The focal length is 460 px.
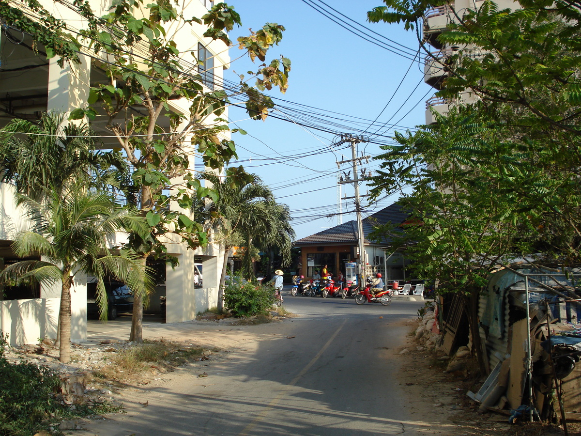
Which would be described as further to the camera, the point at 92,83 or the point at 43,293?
the point at 92,83

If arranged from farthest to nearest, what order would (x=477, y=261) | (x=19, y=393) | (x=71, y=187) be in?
(x=71, y=187)
(x=477, y=261)
(x=19, y=393)

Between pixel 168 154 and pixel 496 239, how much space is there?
26.1 ft

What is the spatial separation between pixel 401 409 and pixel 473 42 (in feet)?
17.2

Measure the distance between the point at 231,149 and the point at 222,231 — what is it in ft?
28.8

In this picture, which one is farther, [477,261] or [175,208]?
[175,208]

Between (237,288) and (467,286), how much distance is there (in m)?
11.6

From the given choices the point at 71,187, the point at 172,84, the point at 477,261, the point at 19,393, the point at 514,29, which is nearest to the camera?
the point at 514,29

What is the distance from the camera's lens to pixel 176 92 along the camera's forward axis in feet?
38.9

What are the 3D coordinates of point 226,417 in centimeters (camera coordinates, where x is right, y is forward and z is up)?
(-92, 660, -286)

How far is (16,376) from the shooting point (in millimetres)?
5781

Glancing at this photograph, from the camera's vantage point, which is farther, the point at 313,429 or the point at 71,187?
the point at 71,187

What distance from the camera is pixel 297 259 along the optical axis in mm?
51812

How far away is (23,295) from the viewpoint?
16969 millimetres

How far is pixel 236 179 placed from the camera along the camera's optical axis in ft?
39.0

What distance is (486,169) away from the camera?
6703 millimetres

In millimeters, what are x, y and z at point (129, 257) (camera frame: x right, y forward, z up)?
(-3302, 9445, -819)

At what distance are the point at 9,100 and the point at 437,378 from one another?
15.3 metres

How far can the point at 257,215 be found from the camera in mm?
20344

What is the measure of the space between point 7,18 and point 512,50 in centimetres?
908

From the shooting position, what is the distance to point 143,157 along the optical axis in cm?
1155

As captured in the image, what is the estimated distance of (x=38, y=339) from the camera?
10.0m

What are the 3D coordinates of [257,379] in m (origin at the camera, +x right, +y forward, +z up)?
(-0.66, 9.16, -3.20)
